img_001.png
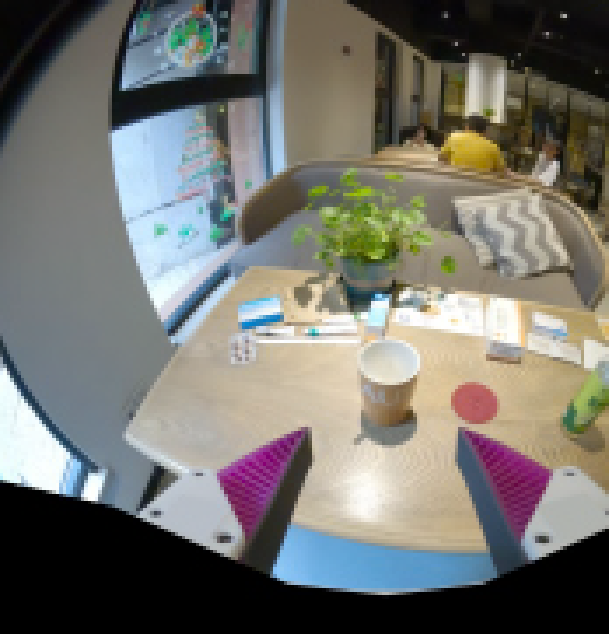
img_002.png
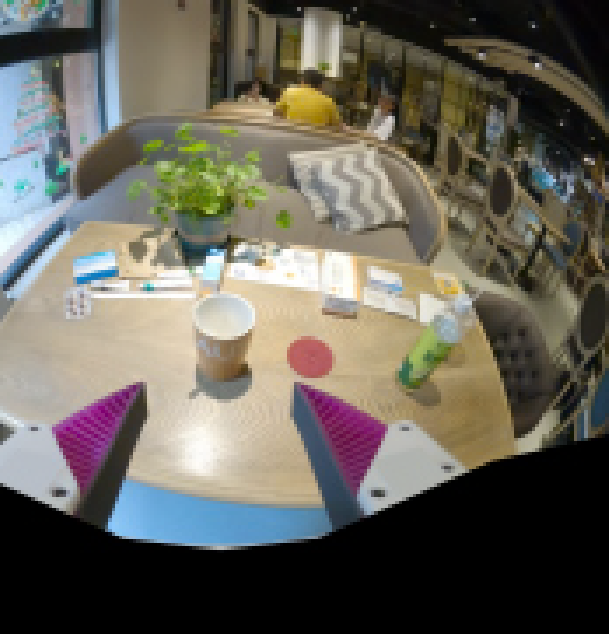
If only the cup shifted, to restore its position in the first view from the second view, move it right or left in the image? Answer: right
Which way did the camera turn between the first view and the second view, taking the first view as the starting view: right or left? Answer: right
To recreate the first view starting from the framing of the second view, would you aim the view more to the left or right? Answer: left
